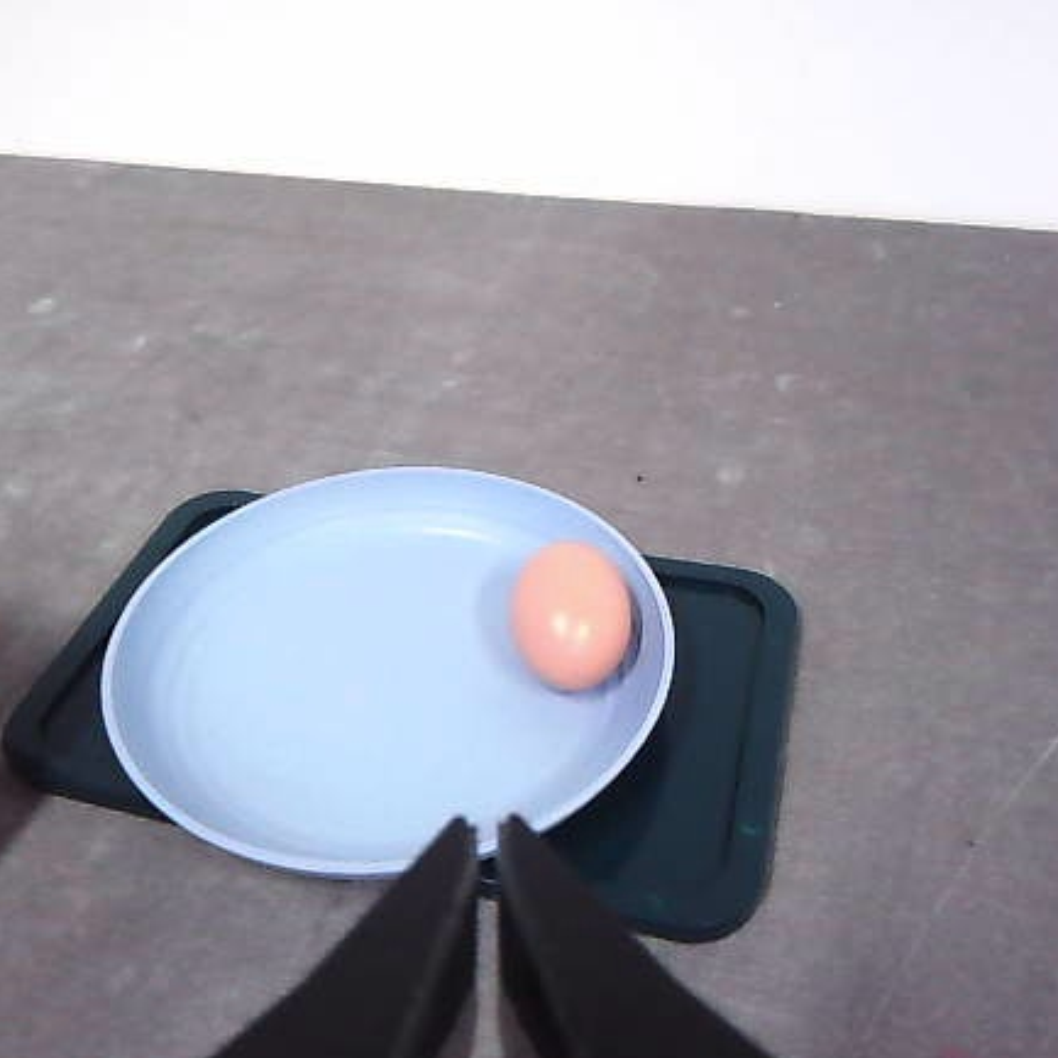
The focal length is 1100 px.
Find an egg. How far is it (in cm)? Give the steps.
Pixel: (572, 597)
Edges: (571, 543), (571, 690)
Span in pixels = 690 - 543 = 147 px
Real span ≈ 5.2 cm
Distance from the camera = focal length * real span / span in pixels = 1100 * 5.2 / 147 = 38.9 cm
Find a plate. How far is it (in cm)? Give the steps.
Pixel: (318, 690)
Edges: (105, 726), (668, 613)
Span in pixels = sqrt((668 - 105)^2 + (726 - 613)^2) = 574 px
Real span ≈ 19.4 cm
Distance from the camera = focal length * real span / span in pixels = 1100 * 19.4 / 574 = 37.2 cm
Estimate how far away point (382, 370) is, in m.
0.576
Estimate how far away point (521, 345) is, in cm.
59.0
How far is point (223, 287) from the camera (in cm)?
64.9
